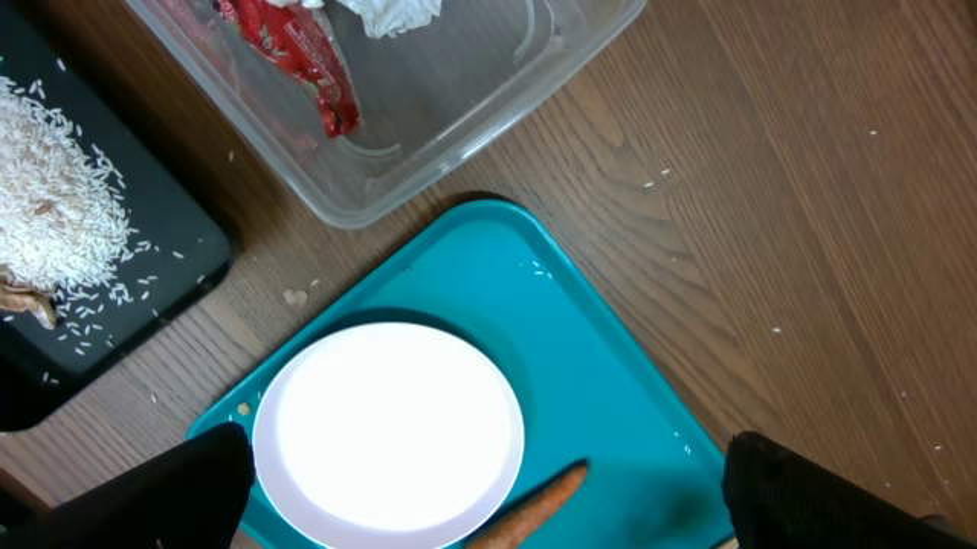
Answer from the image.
If a tool sweeps the red wrapper leftward in the camera image, does the red wrapper get closer to the carrot?
A: yes
B: no
Answer: B
Once the picture is given a quarter turn to the right, is the carrot positioned lower or higher than the red wrapper?
A: lower
B: higher
Answer: A
In a Cartesian frame with y pointing up over the image, would subtracting the y of the red wrapper from the y of the carrot give a positive or negative number?
A: negative
B: positive
Answer: A
